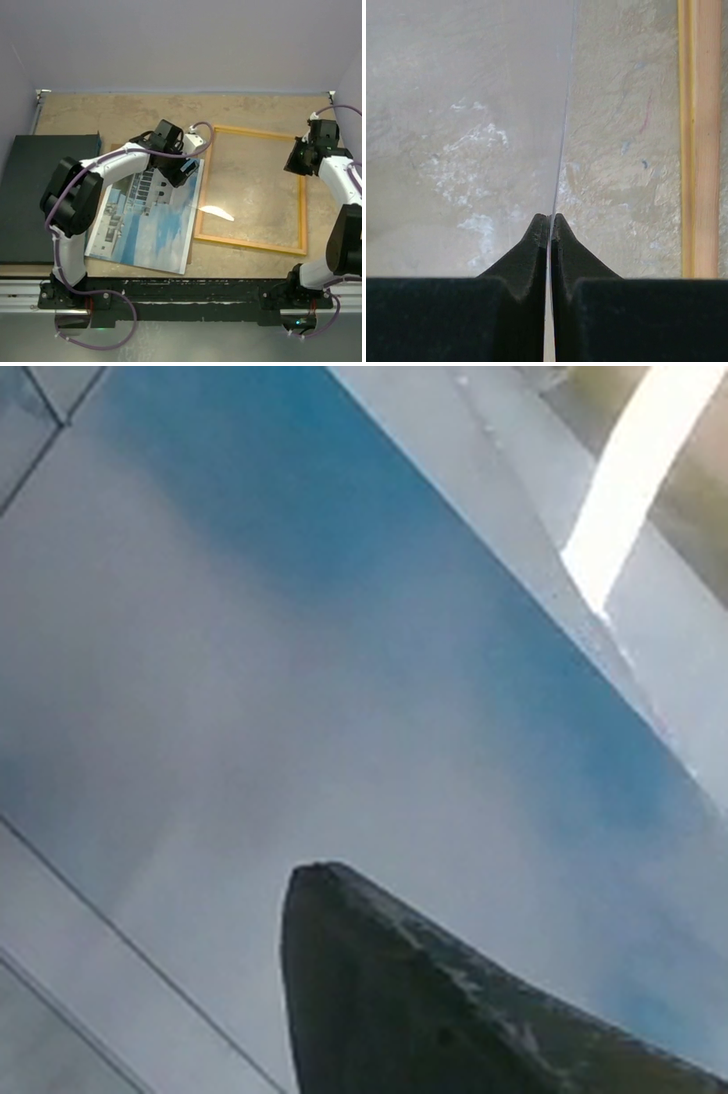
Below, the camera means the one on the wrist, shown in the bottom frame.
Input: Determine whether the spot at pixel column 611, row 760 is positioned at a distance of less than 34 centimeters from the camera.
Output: Yes.
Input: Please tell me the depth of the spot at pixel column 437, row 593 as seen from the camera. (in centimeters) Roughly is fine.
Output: About 18 centimeters.
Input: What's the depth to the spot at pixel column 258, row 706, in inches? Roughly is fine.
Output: About 7 inches.
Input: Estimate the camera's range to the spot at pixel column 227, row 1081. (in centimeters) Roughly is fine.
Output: About 19 centimeters.
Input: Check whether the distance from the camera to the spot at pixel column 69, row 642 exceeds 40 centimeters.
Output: No.
